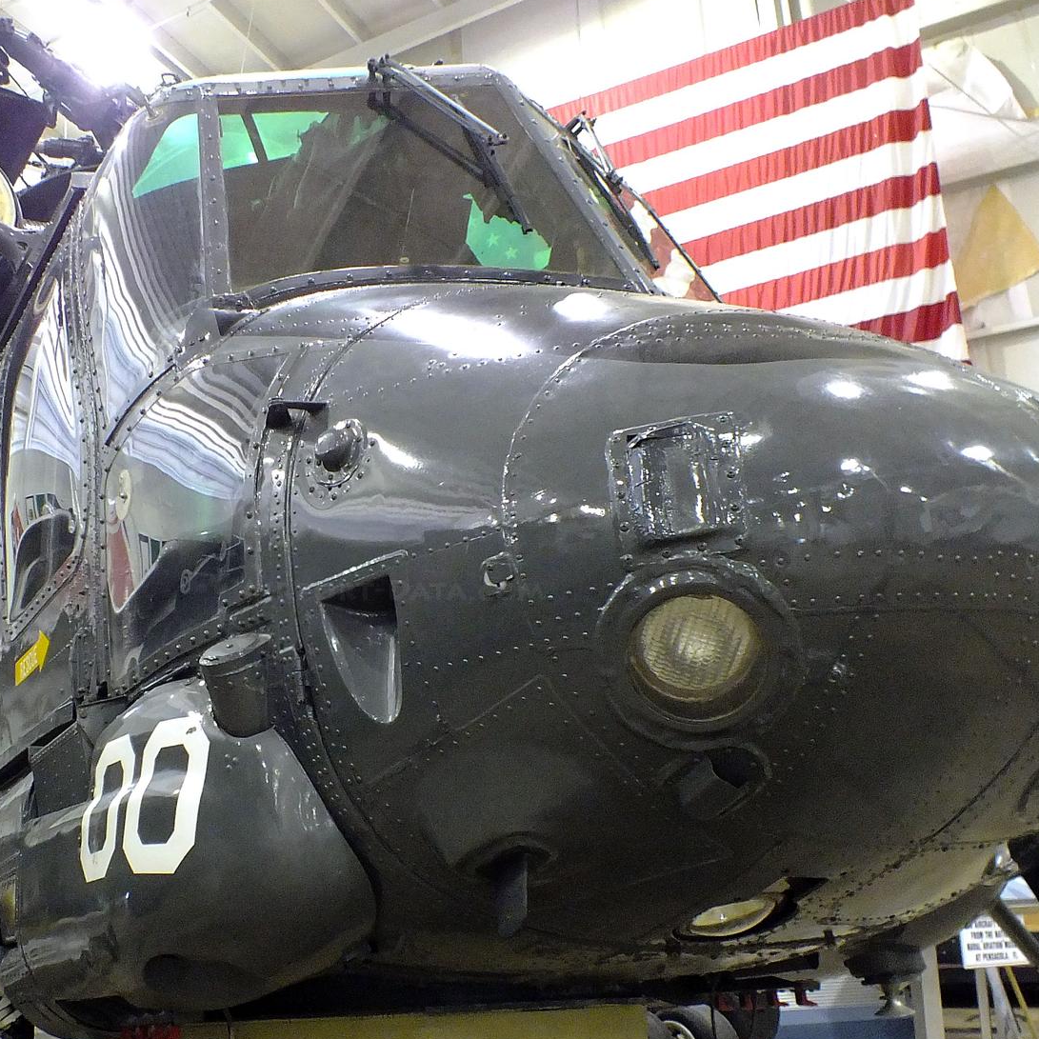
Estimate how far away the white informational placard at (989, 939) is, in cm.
598.8
